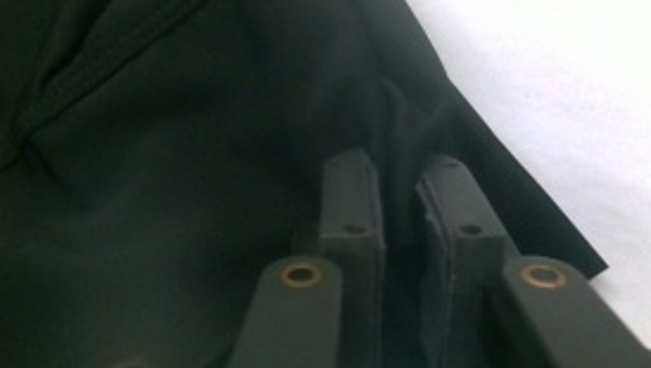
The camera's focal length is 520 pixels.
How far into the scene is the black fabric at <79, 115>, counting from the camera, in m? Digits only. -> 0.130
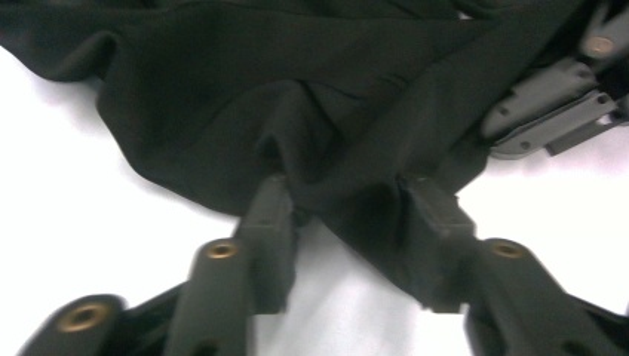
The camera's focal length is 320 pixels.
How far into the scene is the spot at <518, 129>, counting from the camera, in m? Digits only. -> 0.120
